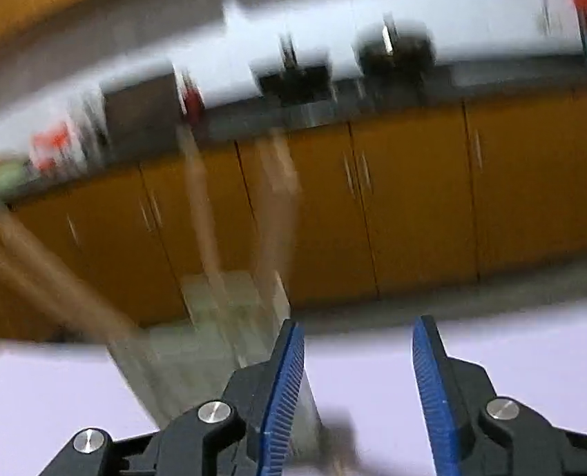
1. Distance of the surface at (368, 11) from the lens (metres)? Answer in JSON.
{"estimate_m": 1.68}
2. Please report the distance between the lens and the surface at (134, 170). Report lengths in metres. Answer in JSON.
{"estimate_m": 1.49}
3. Compute the depth of the surface at (473, 295) in camera coordinates. Report lengths in metres. Answer in JSON.
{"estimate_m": 1.52}
